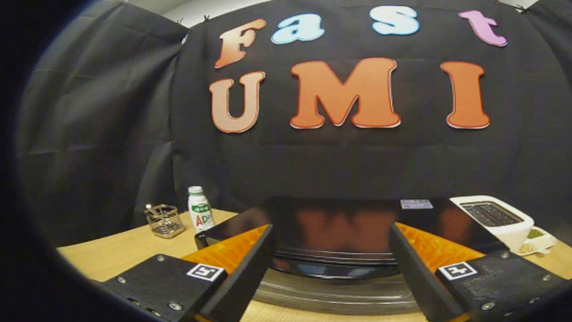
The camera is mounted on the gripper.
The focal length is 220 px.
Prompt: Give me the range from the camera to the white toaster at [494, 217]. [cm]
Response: 26.6 cm

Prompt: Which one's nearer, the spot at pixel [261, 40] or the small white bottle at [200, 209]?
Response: the small white bottle at [200, 209]

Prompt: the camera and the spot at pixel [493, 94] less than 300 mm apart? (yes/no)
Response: no

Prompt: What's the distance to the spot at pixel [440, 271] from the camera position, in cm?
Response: 6.7 cm

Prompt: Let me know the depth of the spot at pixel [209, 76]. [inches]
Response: 40.0 in

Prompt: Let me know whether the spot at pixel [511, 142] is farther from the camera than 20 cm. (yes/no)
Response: yes

